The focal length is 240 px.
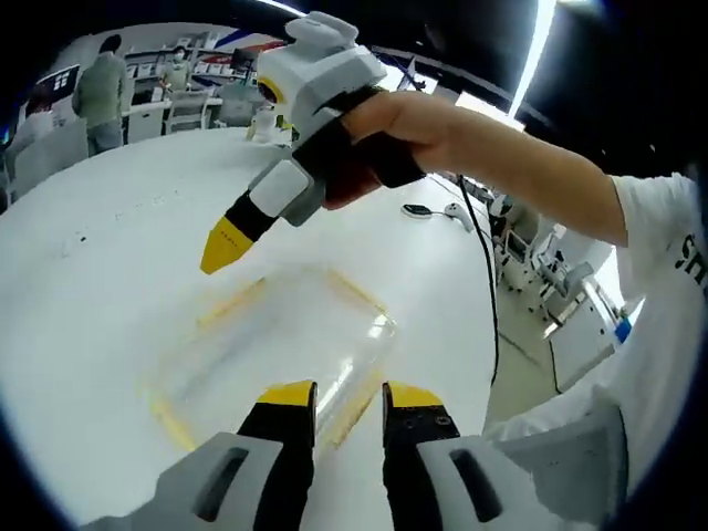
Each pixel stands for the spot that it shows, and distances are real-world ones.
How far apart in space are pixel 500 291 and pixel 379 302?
8.208ft

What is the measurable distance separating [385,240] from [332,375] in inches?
11.89

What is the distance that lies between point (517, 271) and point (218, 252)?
9.645 feet

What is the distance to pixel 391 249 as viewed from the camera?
0.436 meters

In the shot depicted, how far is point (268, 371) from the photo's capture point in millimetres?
197

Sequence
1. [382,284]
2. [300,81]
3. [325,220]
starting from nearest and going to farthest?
[300,81] → [382,284] → [325,220]

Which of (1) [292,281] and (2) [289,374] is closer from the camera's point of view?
(2) [289,374]

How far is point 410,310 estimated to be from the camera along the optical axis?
32.6cm

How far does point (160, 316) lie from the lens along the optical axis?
0.607 feet

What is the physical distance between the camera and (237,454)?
0.142ft

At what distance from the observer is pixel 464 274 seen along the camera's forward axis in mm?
466

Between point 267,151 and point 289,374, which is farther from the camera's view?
point 267,151

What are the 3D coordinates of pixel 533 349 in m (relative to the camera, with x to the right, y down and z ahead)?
(1.787, 0.730, 1.679)

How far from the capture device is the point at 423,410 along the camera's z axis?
0.263ft

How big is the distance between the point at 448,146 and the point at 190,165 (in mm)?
600

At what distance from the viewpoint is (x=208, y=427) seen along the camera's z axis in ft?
0.445

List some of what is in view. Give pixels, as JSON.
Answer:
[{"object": "clear plastic container", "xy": [278, 344]}, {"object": "white table", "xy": [99, 266]}]

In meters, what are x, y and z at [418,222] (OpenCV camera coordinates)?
(0.179, -0.135, 0.589)
